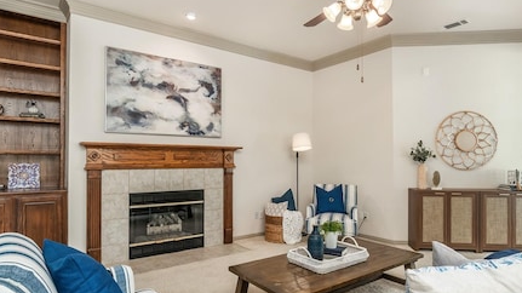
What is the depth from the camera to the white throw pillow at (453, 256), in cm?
153.7
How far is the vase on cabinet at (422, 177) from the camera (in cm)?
439.1
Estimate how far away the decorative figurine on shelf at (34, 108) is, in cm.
366.0
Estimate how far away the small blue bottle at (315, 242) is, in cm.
244.1
